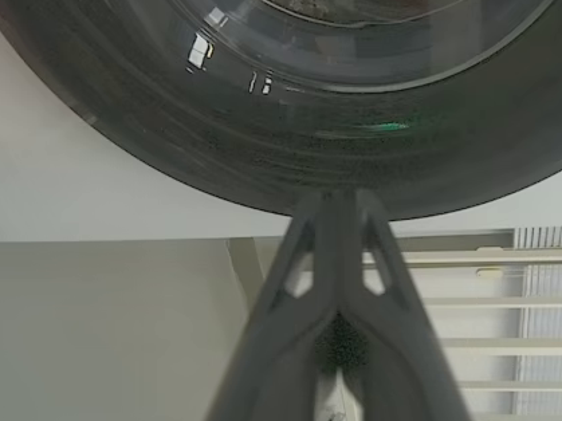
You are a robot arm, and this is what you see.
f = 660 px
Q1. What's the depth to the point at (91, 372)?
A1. 109.6 centimetres.

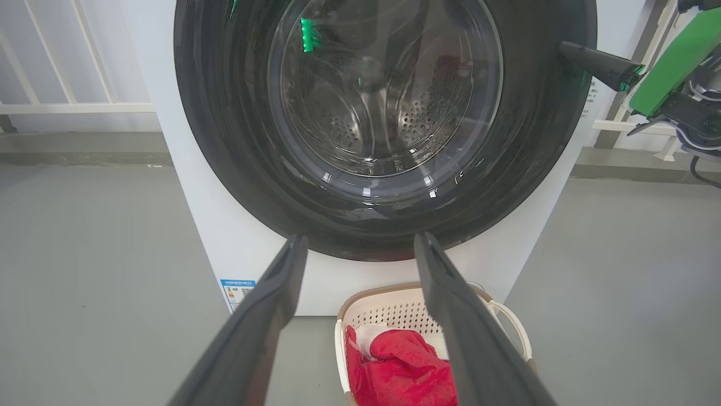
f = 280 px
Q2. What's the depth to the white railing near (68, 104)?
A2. 102.9 centimetres.

